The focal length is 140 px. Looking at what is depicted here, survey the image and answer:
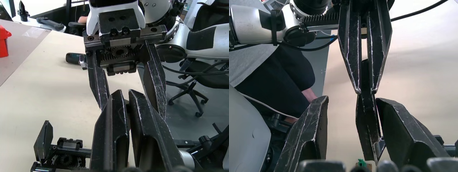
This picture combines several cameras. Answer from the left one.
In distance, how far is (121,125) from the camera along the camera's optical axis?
0.201ft

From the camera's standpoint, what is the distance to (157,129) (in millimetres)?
61

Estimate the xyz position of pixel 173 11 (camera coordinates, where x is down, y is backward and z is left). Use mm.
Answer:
(-123, -223, -100)

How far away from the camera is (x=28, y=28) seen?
1.982 ft

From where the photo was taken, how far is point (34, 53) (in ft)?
1.545

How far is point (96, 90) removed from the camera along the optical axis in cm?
11.3

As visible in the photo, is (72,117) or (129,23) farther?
(72,117)

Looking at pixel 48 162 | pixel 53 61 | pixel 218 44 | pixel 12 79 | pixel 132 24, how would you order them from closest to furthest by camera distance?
pixel 132 24, pixel 48 162, pixel 218 44, pixel 12 79, pixel 53 61

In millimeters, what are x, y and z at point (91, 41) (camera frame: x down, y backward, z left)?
(-37, -117, 18)

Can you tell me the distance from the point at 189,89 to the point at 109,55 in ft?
5.092

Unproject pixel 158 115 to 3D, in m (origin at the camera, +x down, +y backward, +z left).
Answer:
(0.015, -0.067, -0.023)

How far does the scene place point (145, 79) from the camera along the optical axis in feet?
0.404

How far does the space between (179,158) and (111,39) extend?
9.3 centimetres

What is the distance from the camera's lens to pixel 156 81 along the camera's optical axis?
11.0cm

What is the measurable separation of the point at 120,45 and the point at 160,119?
80 mm

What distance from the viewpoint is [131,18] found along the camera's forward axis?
111mm

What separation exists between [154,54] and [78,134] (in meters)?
0.234

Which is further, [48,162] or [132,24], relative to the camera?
[48,162]

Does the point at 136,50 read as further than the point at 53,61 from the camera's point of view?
No

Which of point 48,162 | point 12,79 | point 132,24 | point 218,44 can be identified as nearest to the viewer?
point 132,24

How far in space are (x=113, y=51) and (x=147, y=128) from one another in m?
0.089

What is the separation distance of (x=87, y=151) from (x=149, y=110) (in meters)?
0.171

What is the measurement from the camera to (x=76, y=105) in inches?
13.51
